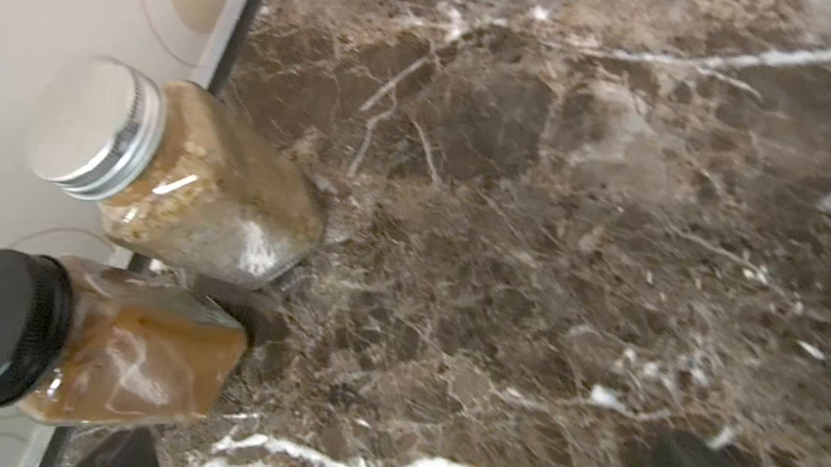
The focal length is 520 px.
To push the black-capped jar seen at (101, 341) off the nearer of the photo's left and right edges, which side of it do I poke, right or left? right
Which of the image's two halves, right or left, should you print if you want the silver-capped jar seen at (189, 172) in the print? left
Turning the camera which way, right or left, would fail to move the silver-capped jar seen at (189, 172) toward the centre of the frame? right
